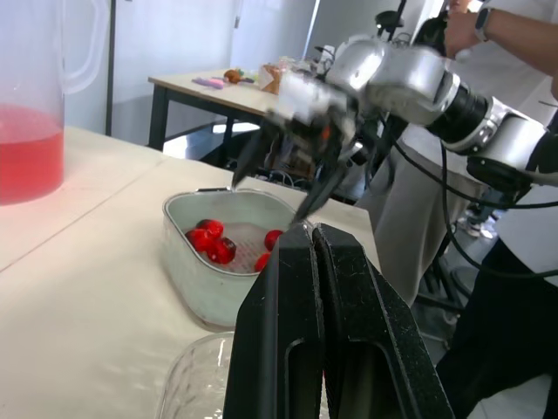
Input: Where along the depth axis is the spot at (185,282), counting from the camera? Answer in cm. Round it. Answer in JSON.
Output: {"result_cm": 31}
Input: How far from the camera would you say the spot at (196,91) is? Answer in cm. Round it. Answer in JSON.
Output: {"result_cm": 114}
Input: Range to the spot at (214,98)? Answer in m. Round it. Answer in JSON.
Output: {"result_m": 1.14}
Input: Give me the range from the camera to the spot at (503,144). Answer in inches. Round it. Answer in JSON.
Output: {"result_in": 13}
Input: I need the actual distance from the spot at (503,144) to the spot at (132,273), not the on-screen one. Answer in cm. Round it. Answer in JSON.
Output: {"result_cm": 40}
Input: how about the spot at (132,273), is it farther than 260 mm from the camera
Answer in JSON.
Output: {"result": true}
